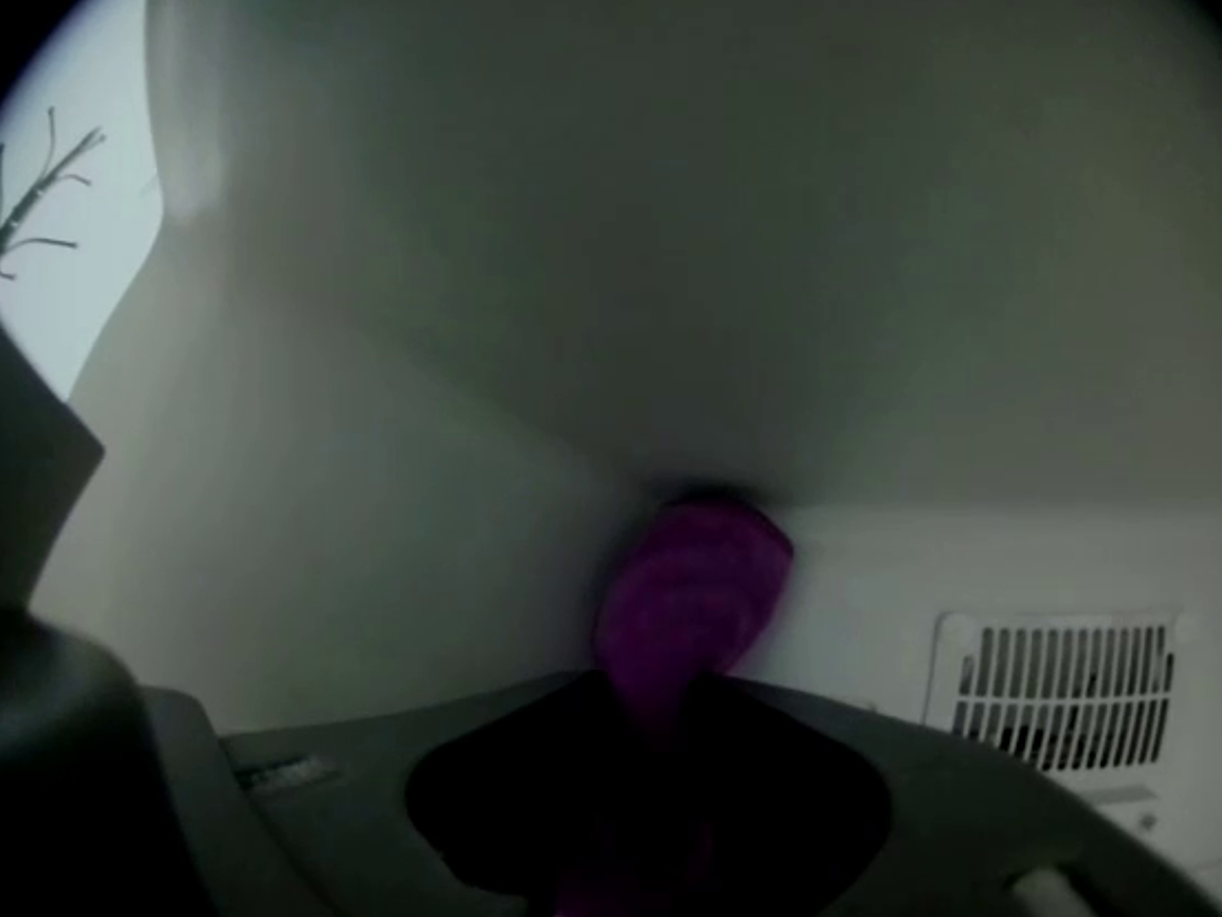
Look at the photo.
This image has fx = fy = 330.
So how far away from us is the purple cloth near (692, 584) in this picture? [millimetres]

109 millimetres.

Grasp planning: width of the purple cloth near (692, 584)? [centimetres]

5.6 centimetres.

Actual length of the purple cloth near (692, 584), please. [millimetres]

78 millimetres.

